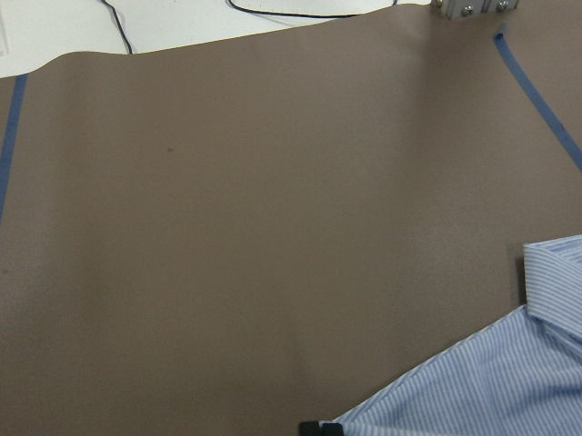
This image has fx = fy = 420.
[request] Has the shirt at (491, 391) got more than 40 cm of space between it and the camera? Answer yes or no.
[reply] No.
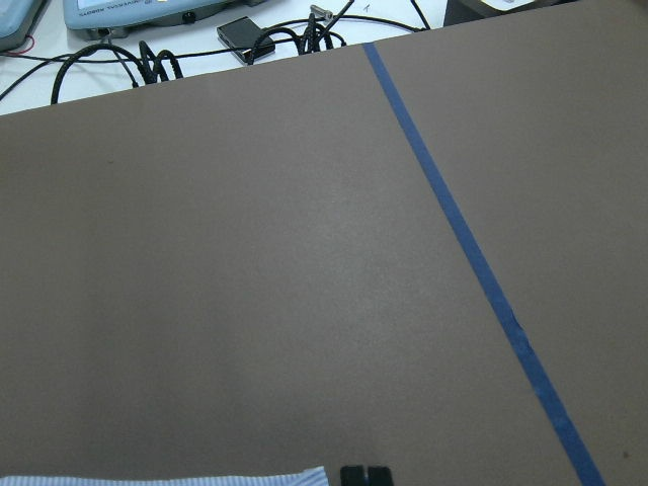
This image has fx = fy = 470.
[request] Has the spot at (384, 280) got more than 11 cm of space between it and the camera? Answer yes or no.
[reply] Yes.
